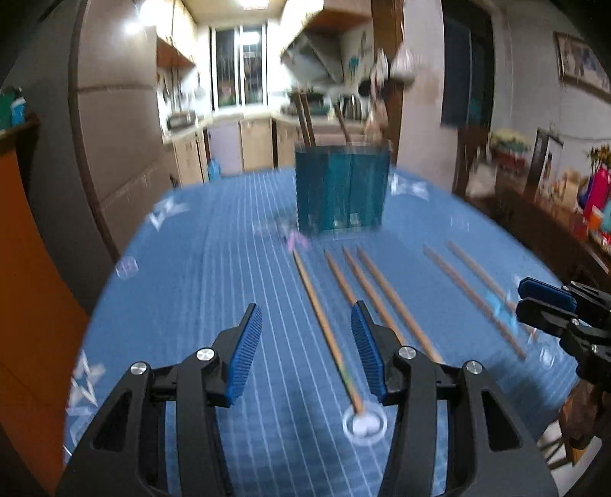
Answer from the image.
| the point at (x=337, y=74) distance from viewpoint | 162.1 centimeters. |
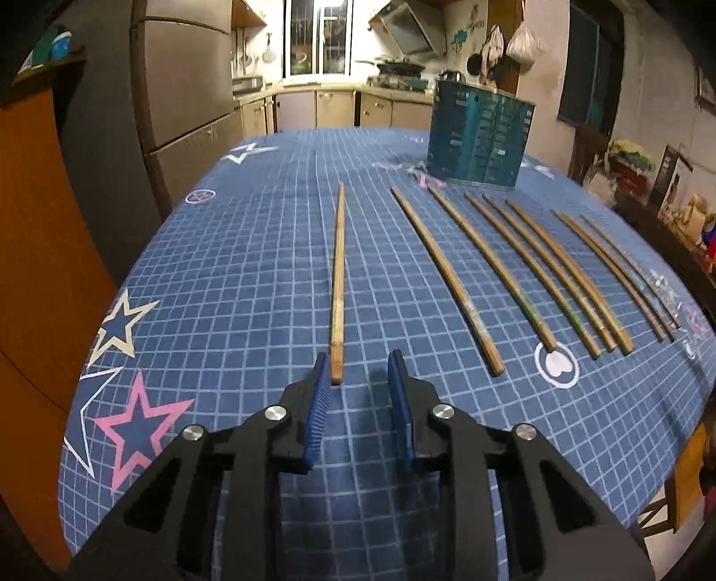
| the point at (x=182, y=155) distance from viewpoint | 52.7 centimeters. |
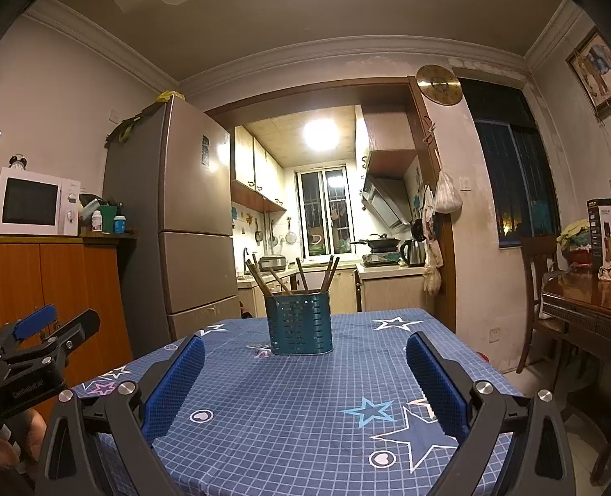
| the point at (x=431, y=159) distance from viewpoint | 136.7 centimeters. |
